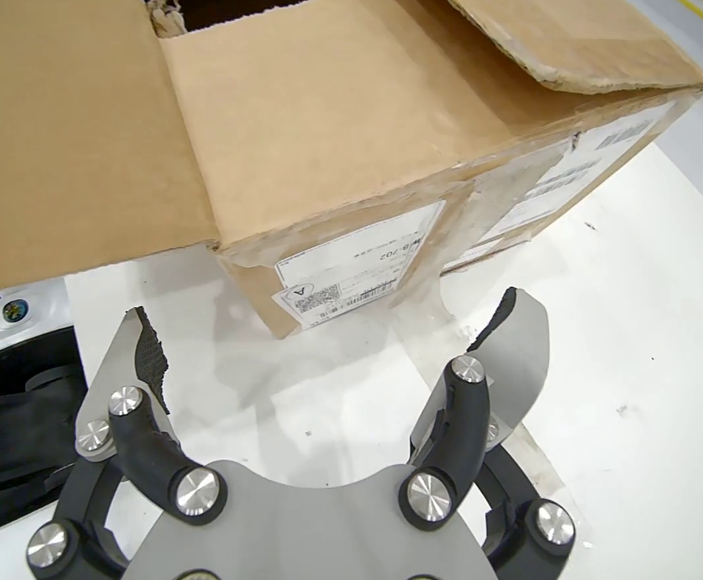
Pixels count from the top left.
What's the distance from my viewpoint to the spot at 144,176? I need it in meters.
approximately 0.100m

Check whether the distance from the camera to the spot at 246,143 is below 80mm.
no

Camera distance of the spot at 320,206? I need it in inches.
approximately 4.2in

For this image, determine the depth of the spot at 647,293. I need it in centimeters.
approximately 28.4cm

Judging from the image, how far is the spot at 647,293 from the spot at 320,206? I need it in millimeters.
approximately 327mm

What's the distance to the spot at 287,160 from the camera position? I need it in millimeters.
approximately 110mm

